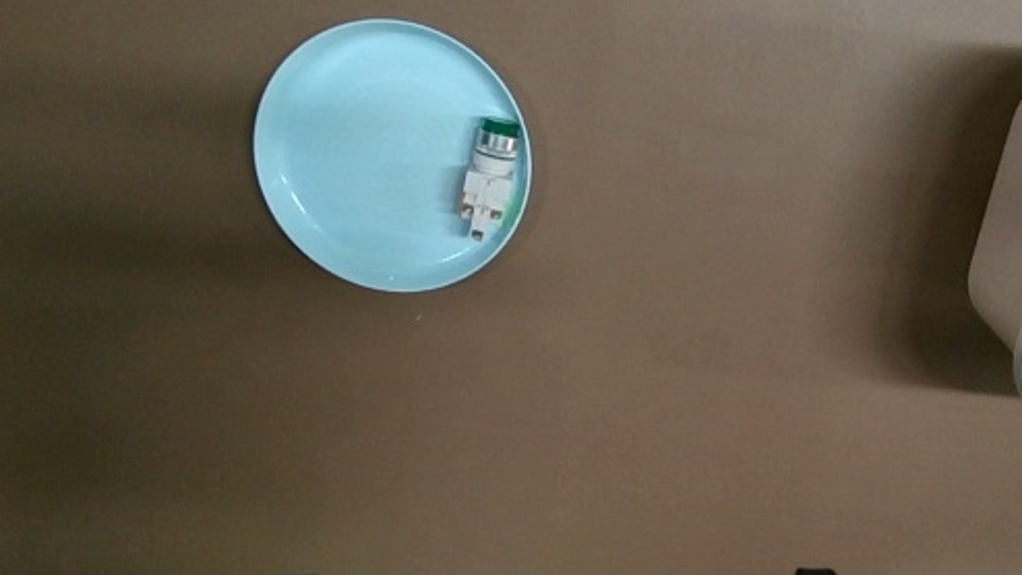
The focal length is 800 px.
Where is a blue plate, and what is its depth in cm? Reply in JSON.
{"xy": [369, 114], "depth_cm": 53.8}
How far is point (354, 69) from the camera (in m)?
0.53
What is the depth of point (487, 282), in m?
0.58
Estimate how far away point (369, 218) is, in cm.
56.2
